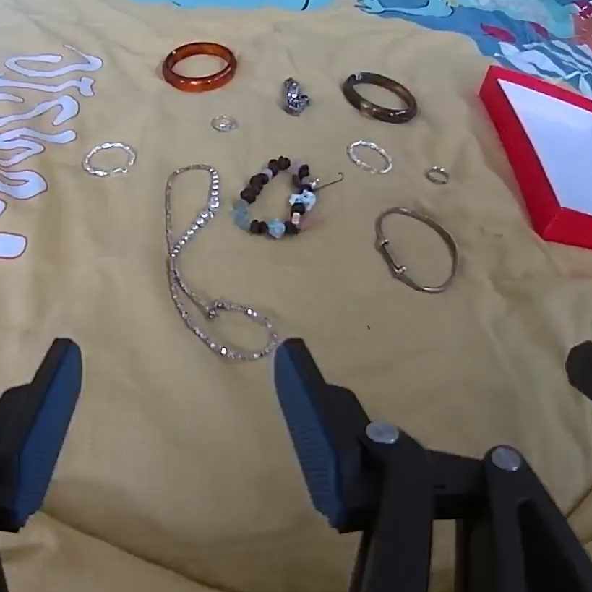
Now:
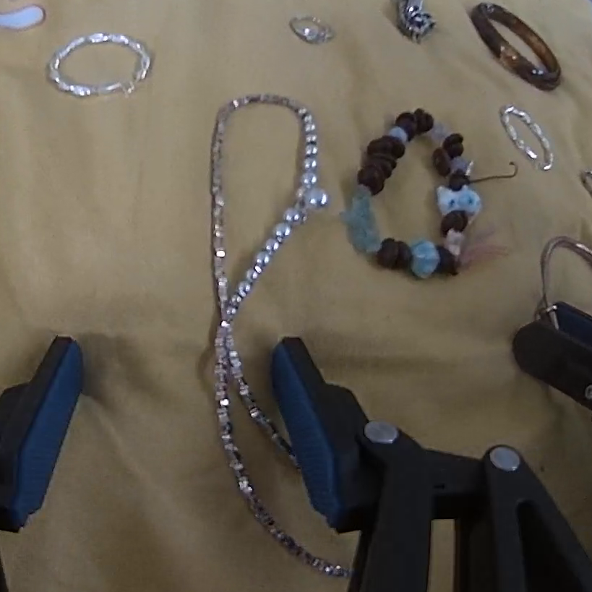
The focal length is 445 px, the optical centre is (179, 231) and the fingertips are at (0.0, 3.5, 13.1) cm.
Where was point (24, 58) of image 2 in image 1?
[69, 159]
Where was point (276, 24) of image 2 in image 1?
[203, 124]
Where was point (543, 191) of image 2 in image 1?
[378, 186]
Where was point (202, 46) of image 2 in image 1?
[161, 144]
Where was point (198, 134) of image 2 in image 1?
[159, 187]
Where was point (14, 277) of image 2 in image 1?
[78, 249]
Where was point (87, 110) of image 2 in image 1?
[105, 182]
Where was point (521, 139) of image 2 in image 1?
[361, 159]
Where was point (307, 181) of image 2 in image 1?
[213, 201]
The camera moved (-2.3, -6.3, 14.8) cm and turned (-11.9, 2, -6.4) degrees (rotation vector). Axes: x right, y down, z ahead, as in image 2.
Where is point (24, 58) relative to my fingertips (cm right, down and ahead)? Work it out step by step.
In image 1: (69, 159)
Lens distortion: too large to triangulate
Depth by eye ≈ 15.7 cm
Right of the camera ≈ -6.1 cm
Down from the camera ≈ -6.8 cm
From the fingertips = (right, down, depth) - fingertips = (-6.1, -6.8, 15.7) - (0.0, 3.5, 13.1) = (-6.1, -10.3, 2.6) cm
Between the fingers? no
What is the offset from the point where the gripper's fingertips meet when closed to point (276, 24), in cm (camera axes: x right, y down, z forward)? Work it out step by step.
In image 1: (203, 124)
Lens distortion: too large to triangulate
Depth by eye ≈ 18.4 cm
Right of the camera ≈ 4.4 cm
Down from the camera ≈ -9.4 cm
From the fingertips = (right, down, depth) - fingertips = (4.4, -9.4, 18.4) - (0.0, 3.5, 13.1) = (4.4, -12.9, 5.3) cm
Between the fingers? no
